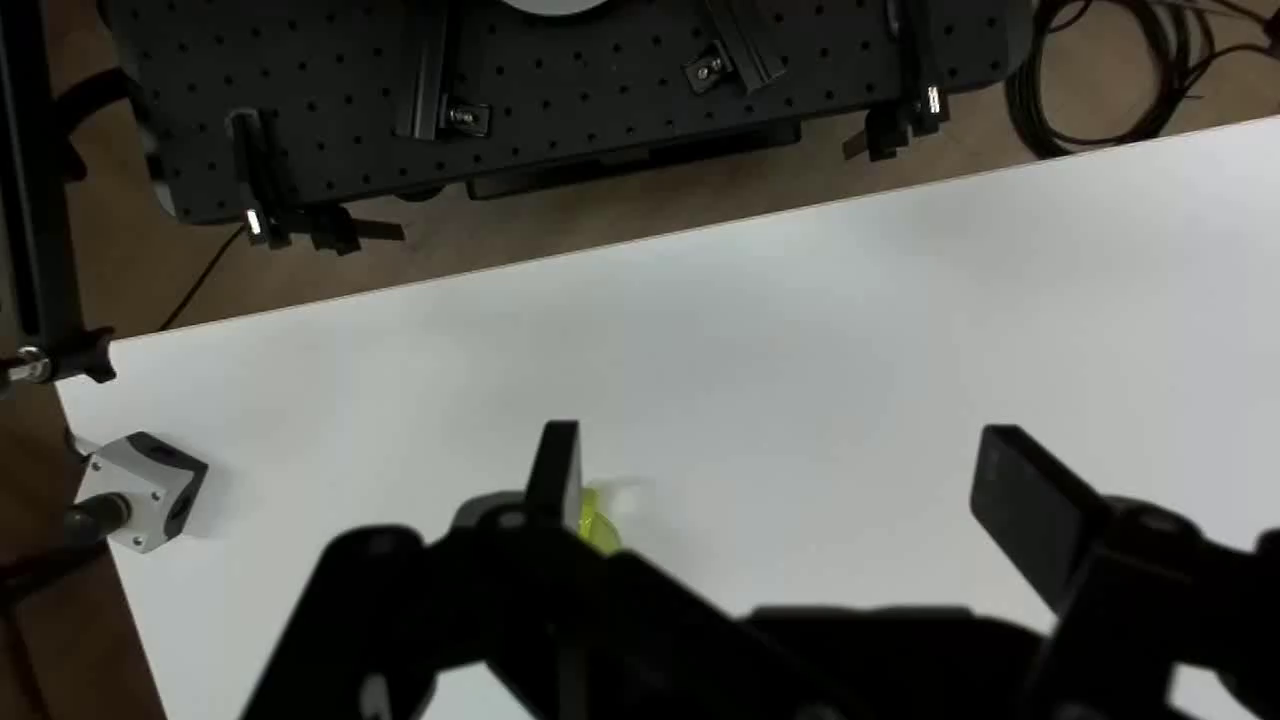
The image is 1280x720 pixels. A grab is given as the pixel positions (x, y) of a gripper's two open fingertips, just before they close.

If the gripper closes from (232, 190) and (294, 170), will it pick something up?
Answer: Yes

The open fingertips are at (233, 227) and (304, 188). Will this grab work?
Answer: Yes

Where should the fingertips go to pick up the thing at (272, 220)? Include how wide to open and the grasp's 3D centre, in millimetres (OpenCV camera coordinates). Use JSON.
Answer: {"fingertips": [[234, 190], [304, 203]], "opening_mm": 55, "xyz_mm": [-294, -131, 575]}

